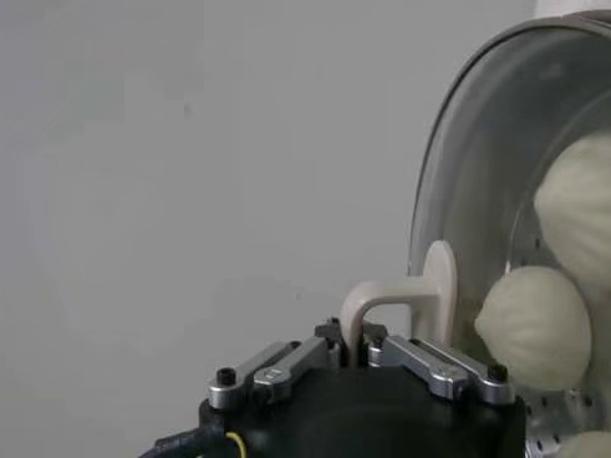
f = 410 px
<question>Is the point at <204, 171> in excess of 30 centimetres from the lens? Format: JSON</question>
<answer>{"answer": true}</answer>
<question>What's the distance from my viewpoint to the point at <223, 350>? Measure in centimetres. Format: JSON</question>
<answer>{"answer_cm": 51.8}</answer>
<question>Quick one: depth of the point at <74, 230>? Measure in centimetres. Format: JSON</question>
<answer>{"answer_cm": 50.3}</answer>
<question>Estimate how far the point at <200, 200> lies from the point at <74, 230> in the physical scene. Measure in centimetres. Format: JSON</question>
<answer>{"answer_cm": 15.8}</answer>
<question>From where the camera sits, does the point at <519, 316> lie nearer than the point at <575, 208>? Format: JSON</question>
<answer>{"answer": false}</answer>
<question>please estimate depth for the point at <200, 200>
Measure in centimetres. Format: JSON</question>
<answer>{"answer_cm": 49.3}</answer>
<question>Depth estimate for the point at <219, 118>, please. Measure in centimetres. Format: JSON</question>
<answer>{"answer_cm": 47.9}</answer>
